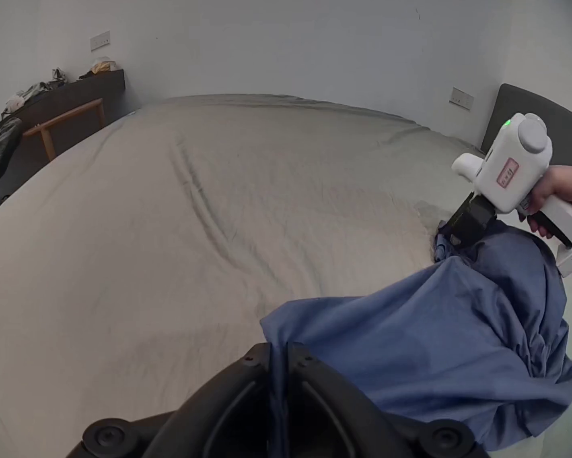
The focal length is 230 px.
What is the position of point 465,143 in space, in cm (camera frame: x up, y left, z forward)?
(53.7, -108.4, 105.0)

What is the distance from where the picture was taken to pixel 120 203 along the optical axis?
0.289m

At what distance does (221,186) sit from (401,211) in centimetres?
28.3

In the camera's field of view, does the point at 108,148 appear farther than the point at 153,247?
Yes

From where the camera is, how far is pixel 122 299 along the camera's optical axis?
0.576ft

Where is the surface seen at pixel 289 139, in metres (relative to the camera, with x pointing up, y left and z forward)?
(0.215, -0.010, 0.527)

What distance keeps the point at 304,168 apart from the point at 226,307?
0.298 metres

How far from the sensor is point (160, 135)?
20.91 inches

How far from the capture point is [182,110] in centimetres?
77.4

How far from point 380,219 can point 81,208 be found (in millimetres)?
471

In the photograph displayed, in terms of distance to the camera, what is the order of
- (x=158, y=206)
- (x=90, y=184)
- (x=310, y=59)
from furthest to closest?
(x=310, y=59) → (x=90, y=184) → (x=158, y=206)

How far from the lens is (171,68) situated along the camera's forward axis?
0.972 m

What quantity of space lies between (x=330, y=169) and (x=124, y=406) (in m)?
0.442

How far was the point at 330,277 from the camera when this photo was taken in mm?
224

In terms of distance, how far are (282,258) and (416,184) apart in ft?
1.169

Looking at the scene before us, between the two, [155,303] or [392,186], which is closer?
[155,303]

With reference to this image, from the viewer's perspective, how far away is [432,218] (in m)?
0.333

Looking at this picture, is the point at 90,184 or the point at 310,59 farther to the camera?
the point at 310,59

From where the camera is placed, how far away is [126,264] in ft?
0.679

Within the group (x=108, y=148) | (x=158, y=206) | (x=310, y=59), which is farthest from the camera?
(x=310, y=59)

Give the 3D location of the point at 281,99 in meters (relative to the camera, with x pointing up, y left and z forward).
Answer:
(0.616, 0.016, 0.978)

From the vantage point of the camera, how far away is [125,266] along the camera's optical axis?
205 millimetres

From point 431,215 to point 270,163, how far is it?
0.301 m
